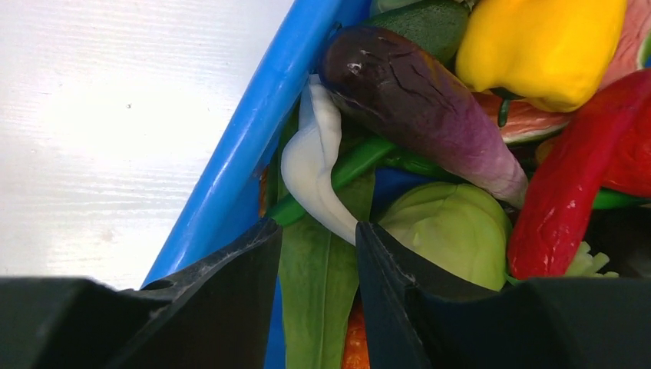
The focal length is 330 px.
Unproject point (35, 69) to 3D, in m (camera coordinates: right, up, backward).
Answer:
(-0.198, 0.078, -0.226)

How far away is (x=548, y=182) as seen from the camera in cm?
17.2

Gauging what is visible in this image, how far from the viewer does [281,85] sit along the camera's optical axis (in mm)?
138

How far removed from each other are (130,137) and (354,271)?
0.19m

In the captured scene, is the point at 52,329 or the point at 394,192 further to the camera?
the point at 394,192

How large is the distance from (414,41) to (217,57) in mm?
152

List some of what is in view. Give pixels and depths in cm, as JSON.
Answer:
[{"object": "purple eggplant", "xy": [423, 101], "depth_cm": 13.8}, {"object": "green leaf", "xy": [318, 292], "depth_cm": 20.6}, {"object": "blue bin", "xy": [254, 131], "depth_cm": 13.8}]

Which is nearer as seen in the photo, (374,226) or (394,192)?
(374,226)

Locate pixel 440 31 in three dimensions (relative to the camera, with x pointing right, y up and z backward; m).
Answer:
(0.061, 0.079, -0.171)

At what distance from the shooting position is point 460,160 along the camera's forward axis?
0.17 m

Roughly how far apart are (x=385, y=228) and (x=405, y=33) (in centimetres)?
10.8

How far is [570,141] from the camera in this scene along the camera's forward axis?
17.1cm

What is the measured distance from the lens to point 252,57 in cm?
25.5

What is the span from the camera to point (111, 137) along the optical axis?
9.45 inches

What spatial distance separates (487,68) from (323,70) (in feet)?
0.32

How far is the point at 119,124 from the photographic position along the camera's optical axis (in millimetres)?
240

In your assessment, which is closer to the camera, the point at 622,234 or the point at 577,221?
the point at 577,221

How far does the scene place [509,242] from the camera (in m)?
0.18
